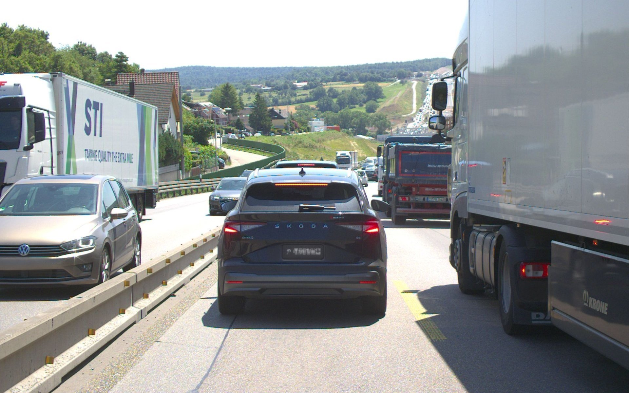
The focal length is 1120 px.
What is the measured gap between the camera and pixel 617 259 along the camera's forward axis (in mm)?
7474

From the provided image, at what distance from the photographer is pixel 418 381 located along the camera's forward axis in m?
8.55

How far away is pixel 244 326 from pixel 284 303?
0.47 m

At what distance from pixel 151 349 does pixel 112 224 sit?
5.56m

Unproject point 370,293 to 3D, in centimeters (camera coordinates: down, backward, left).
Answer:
(100, -1116, -58)

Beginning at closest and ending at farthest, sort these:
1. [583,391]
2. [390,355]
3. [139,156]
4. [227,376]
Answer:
1. [583,391]
2. [227,376]
3. [390,355]
4. [139,156]

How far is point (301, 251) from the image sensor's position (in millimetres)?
11142

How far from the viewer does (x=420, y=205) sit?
3465 centimetres

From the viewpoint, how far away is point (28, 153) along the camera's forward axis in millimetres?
24465

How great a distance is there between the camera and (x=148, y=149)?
1424 inches

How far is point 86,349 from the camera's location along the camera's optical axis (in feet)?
29.5

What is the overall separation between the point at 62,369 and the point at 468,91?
8377 millimetres

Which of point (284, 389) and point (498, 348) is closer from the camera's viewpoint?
point (284, 389)

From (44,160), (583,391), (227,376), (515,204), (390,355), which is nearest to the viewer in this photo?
(583,391)

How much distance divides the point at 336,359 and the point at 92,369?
2031 mm

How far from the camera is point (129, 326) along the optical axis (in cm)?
1064

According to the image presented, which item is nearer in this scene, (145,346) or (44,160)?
(145,346)

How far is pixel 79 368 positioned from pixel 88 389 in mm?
446

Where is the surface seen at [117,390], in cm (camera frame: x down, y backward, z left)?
(143, -814, 142)

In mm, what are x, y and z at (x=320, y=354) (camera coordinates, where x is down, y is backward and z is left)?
(1390, -9716, -72)

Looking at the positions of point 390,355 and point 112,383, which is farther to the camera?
point 390,355

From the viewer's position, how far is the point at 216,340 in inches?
410

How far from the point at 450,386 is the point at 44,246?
26.6ft
